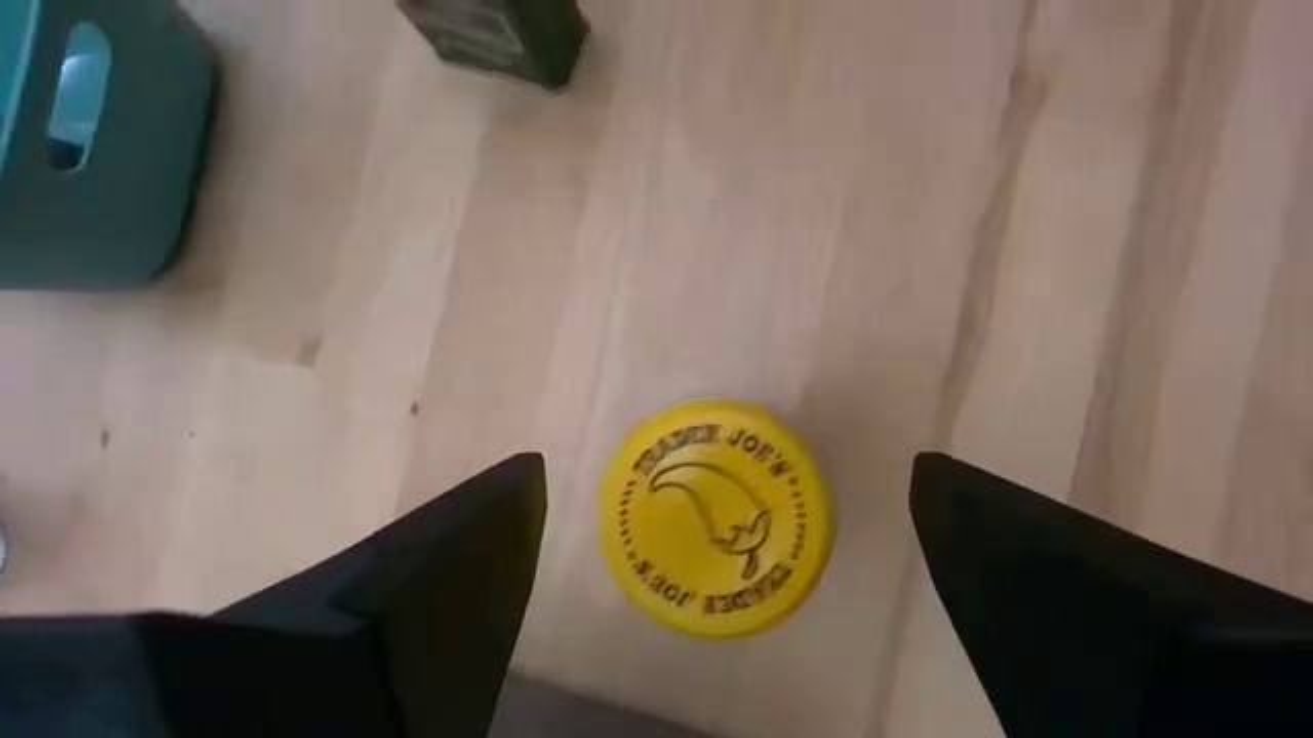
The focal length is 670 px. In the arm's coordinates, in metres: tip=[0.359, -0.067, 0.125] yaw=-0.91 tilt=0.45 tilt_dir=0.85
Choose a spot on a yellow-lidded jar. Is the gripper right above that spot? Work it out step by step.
Yellow-lidded jar: at (717, 511)
Going straight down, the gripper lands at: (723, 481)
Gap right in the picture ≈ -0.001 m
Gap up in the picture ≈ -0.005 m
Picture right, in the arm's axes = (cos(yaw), sin(yaw)) = (cos(-0.91), sin(-0.91)) = (0.614, -0.790)
Picture up, in the arm's axes = (-sin(yaw), cos(yaw)) = (0.790, 0.614)
Move = gap right × picture right + gap up × picture up = -0.001 × (0.614, -0.790) + (-0.005) × (0.790, 0.614) = (-0.005, -0.002) m
New position = tip + move = (0.359, -0.067) + (-0.005, -0.002) = (0.354, -0.069) m
Distance to move = √((-0.005)² + (-0.002)²) = 0.005 m
Lined up (within 0.02 m)? 0.005 < 0.02, so yes
